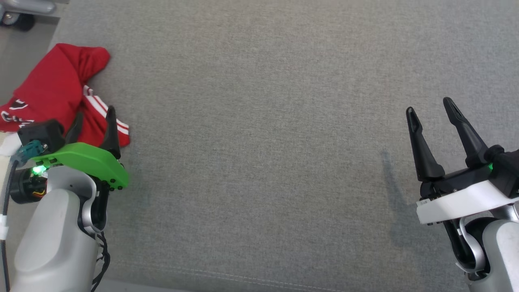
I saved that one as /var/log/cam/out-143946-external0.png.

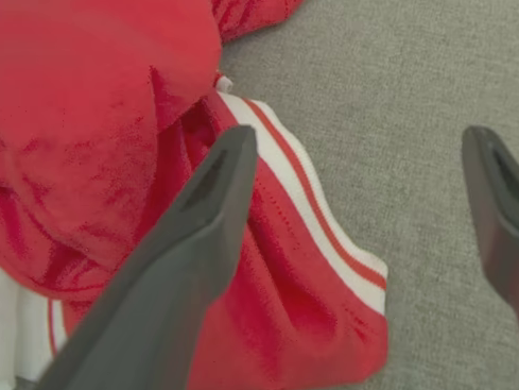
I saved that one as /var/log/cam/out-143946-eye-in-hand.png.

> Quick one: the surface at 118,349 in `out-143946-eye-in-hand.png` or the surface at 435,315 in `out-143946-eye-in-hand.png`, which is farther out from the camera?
surface at 435,315 in `out-143946-eye-in-hand.png`
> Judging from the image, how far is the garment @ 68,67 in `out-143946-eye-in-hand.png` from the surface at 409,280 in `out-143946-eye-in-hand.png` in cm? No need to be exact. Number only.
12
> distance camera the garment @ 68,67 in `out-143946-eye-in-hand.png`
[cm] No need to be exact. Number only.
13
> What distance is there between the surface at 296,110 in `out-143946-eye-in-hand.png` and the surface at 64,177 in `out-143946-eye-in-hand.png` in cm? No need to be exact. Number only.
11
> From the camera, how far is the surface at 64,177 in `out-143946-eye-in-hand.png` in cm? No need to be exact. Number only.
12
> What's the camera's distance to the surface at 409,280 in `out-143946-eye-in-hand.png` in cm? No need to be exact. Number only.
17
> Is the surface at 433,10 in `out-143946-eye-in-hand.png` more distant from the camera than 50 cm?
No.
